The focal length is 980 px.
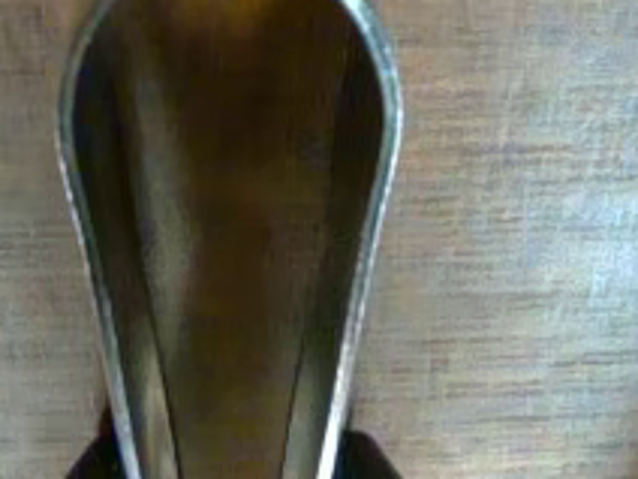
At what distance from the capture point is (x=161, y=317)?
8.6cm

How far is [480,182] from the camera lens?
82 millimetres

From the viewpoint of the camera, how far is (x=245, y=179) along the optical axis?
3.08 inches

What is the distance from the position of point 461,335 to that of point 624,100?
0.026 meters

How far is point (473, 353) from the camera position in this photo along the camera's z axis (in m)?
0.094

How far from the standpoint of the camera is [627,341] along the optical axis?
0.312 ft

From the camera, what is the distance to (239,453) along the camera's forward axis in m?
0.096

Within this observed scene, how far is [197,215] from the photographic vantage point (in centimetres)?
8.0

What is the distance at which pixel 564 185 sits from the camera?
0.083 metres

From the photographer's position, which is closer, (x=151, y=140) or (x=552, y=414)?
(x=151, y=140)

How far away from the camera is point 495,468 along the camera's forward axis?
104 millimetres

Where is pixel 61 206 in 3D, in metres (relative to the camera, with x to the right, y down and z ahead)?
(-0.021, -0.003, 0.079)

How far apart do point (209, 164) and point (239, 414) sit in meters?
0.027

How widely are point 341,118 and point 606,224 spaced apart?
0.026 m

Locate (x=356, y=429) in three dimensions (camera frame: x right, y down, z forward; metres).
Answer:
(0.003, 0.018, 0.098)

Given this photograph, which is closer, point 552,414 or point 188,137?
point 188,137

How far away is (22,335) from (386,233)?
0.034m

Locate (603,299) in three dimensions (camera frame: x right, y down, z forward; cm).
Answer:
(2.5, 0.5, 9.2)

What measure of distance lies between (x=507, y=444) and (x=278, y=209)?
0.125ft

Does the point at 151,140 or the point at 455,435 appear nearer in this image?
the point at 151,140
